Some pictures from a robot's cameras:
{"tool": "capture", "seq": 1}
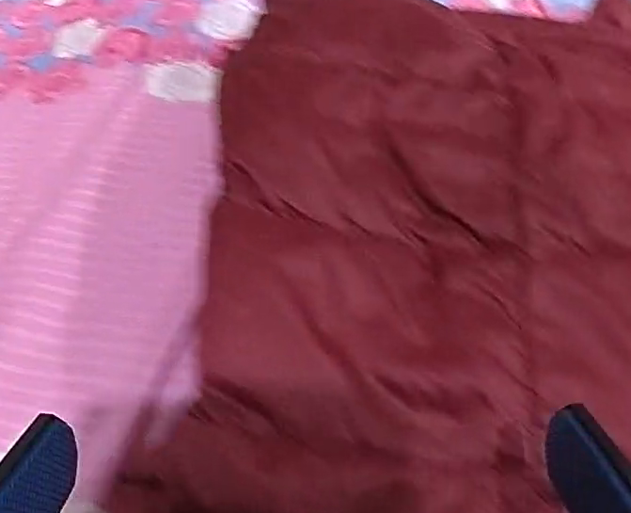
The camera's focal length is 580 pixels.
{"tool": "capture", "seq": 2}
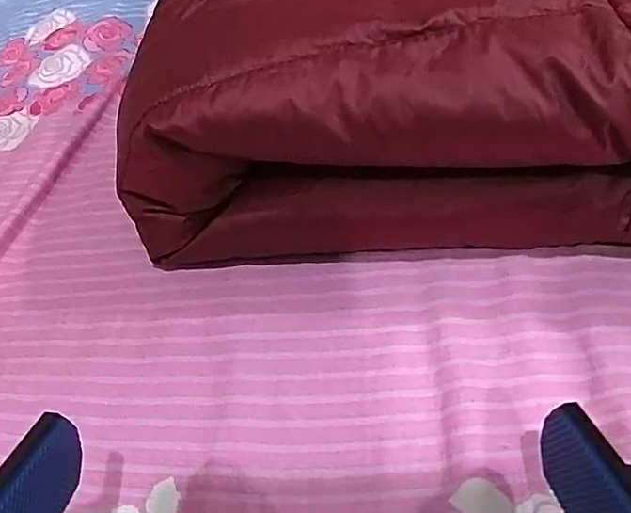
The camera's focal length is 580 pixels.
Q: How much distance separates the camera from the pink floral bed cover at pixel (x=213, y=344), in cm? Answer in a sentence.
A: It's about 15.7 cm away.
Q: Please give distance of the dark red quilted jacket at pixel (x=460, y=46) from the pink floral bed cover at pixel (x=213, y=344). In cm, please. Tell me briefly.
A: Straight line: 10.2 cm.
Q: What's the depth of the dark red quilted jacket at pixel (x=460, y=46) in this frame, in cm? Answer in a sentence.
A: The depth is 13.2 cm.
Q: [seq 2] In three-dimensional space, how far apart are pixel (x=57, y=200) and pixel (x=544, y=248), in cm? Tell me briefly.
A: Best guess: 17.9 cm.
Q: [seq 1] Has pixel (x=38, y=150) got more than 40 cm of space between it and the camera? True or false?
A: False
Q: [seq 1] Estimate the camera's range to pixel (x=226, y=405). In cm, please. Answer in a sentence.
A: The camera is 15.3 cm from pixel (x=226, y=405).
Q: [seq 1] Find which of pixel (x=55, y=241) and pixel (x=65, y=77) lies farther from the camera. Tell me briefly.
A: Farther: pixel (x=65, y=77)
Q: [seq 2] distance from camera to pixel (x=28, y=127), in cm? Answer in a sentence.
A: The depth is 25.8 cm.
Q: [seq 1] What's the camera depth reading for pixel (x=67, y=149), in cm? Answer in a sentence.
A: I'd estimate 24.2 cm.
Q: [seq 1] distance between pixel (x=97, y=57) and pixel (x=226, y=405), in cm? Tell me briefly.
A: 21.7 cm or so.
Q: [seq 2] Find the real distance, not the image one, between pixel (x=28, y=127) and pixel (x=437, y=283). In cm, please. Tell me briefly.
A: Estimated: 21.5 cm.
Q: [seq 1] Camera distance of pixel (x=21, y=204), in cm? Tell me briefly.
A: About 22.3 cm.
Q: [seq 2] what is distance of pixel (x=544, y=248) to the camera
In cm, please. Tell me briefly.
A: 16.3 cm from the camera.
